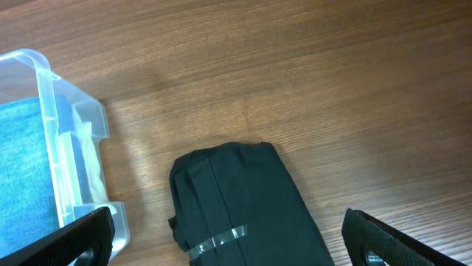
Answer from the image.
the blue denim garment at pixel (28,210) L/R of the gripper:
left
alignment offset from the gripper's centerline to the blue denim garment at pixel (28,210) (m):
left 0.236 and down 0.124
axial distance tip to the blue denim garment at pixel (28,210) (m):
0.136
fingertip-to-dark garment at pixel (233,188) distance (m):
0.222
